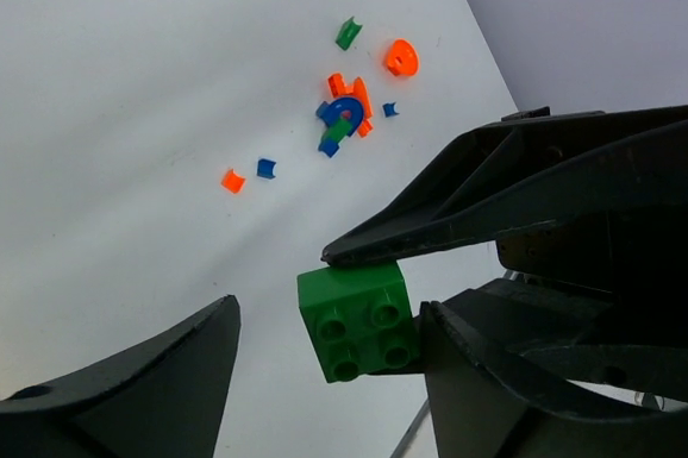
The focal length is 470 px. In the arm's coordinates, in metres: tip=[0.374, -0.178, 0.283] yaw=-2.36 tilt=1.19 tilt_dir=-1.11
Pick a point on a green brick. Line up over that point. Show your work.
Green brick: pixel (354, 309)
Going straight down, the gripper lands at: (327, 307)
Error right in the image ≈ -0.001 m
Error up in the image ≈ -0.001 m
Image right, in the arm's axes = (cos(yaw), sin(yaw)) = (cos(-2.36), sin(-2.36)) = (-0.710, -0.704)
Image up, in the arm's axes = (-sin(yaw), cos(yaw)) = (0.704, -0.710)
Move = error right × image right + error up × image up = -0.001 × (-0.710, -0.704) + (-0.001) × (0.704, -0.710) = (0.000, 0.001) m
New position = tip + move = (0.374, -0.178) + (0.000, 0.001) = (0.374, -0.177) m
Distance to move = √(0.000² + 0.001²) = 0.001 m
Lined up before moving (within 0.02 m)? 0.001 < 0.02, so yes
